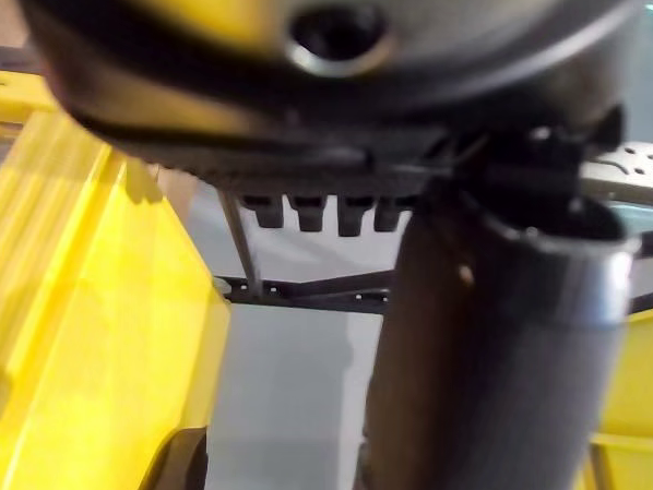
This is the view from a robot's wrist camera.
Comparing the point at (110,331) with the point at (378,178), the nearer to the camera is the point at (378,178).
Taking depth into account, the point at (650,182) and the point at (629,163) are 19 millimeters apart.
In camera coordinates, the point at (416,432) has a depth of 59 millimeters.
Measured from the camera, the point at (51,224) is 170 millimeters away.
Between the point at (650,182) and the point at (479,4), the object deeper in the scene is the point at (650,182).
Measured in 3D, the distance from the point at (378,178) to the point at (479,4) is 29 millimeters.
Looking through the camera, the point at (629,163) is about 233 millimeters away.
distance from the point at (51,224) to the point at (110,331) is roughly 79 millimeters
